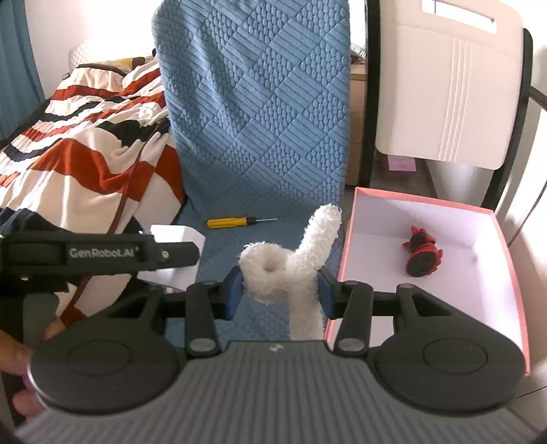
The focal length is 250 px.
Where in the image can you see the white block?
(179, 239)

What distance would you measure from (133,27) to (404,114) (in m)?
1.688

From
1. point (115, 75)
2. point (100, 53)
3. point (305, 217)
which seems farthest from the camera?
point (100, 53)

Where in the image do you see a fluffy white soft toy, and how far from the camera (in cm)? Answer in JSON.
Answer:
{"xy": [294, 270], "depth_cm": 13.0}

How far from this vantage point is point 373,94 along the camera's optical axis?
0.362 metres

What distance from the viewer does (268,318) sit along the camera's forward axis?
39.5 cm

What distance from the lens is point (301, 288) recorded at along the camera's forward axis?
0.125 metres

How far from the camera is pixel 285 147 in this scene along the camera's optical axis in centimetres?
46.2

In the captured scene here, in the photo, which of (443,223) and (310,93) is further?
(443,223)

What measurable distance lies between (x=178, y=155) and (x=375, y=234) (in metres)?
0.461

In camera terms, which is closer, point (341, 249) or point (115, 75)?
point (341, 249)

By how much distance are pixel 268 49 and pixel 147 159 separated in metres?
0.331

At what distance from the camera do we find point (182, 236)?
0.609ft

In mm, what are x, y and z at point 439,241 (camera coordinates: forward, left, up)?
(462, -352, -70)

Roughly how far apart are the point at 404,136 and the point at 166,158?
1.650ft

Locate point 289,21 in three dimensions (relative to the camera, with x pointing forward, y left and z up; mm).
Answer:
(319, -21, 300)

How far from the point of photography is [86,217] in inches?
14.66

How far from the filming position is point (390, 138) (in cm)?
40.4

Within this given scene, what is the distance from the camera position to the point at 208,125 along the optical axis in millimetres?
468
